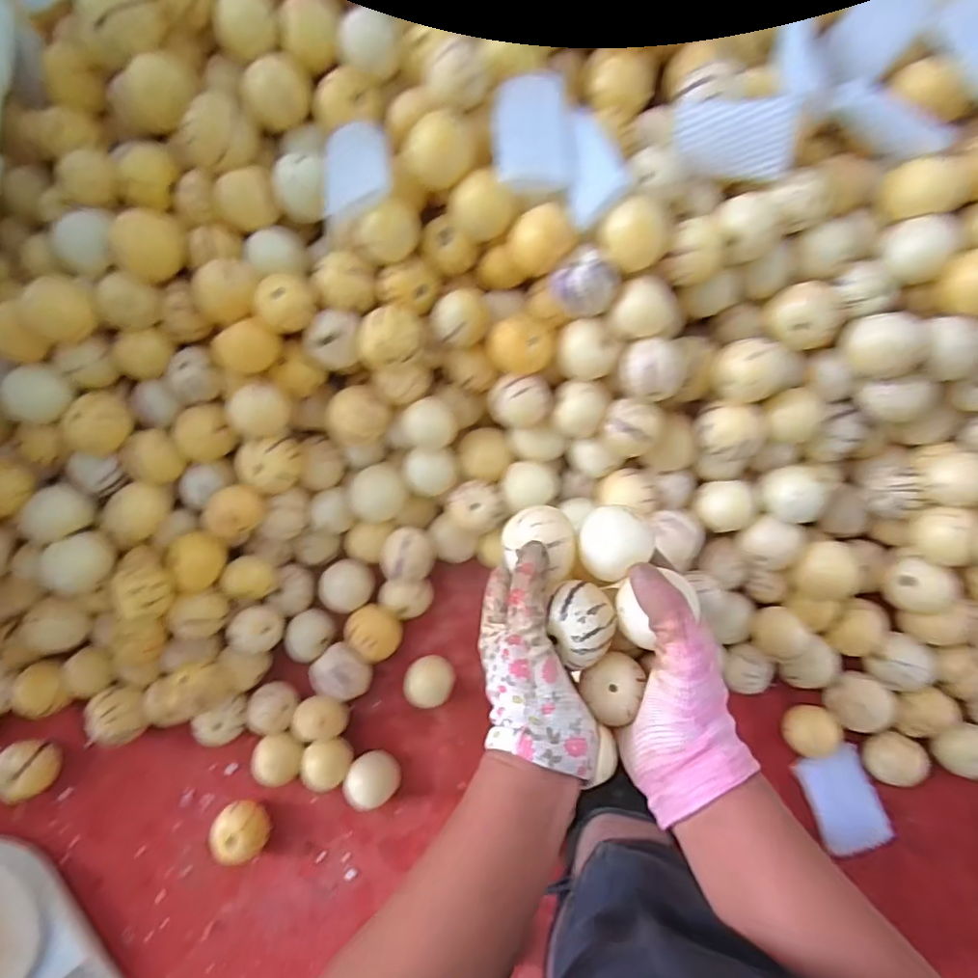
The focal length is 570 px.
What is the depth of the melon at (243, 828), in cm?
55.7
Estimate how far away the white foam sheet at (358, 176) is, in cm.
44.8
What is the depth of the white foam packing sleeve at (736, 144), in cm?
43.7
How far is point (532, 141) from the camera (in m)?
0.434
